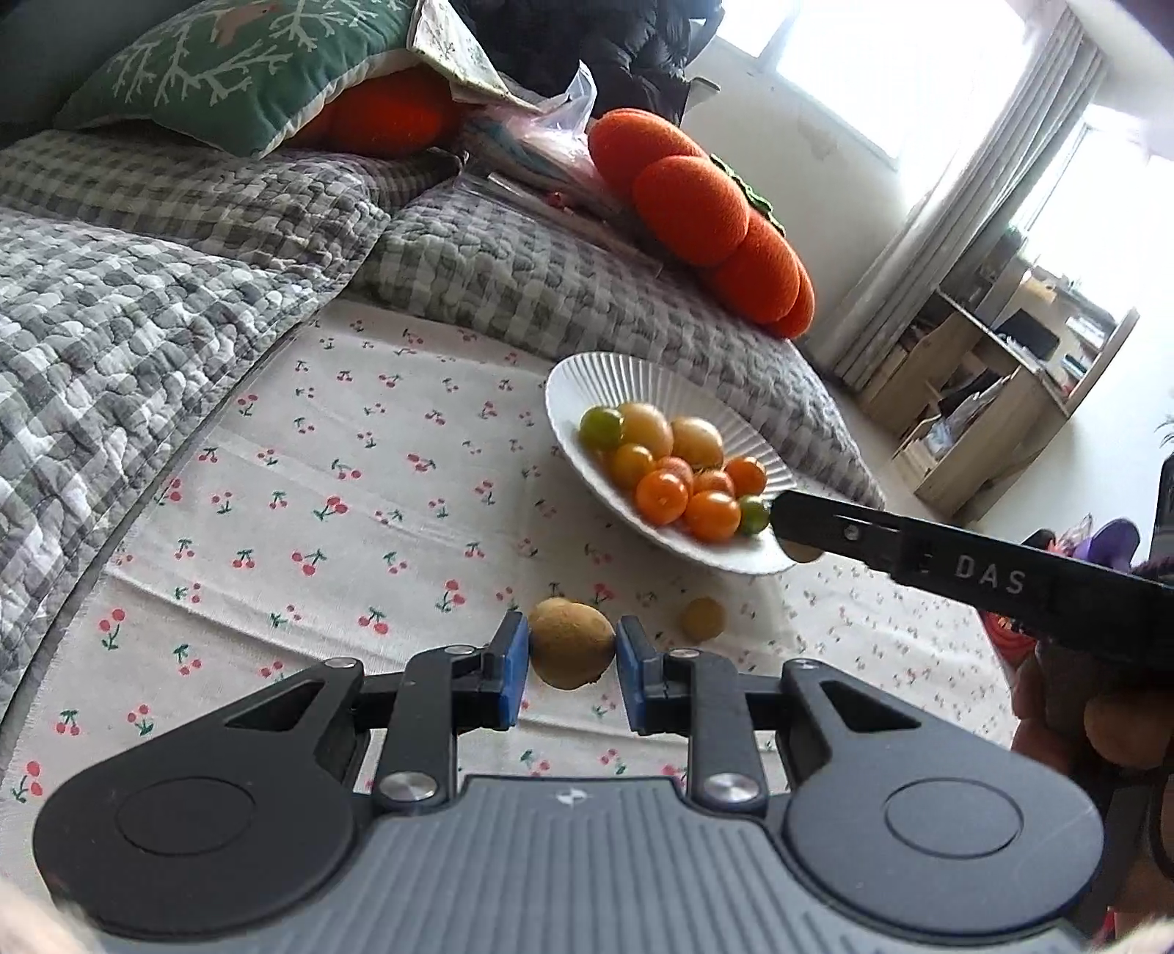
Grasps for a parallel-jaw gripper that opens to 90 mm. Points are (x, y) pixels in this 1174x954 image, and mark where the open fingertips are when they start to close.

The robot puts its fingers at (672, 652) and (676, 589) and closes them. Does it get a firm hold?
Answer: No

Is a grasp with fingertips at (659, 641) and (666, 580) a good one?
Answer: No

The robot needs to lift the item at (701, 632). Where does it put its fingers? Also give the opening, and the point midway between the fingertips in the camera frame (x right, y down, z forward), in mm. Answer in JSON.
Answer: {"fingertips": [[657, 604], [736, 646]], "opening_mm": 58, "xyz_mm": [76, 72, 310]}

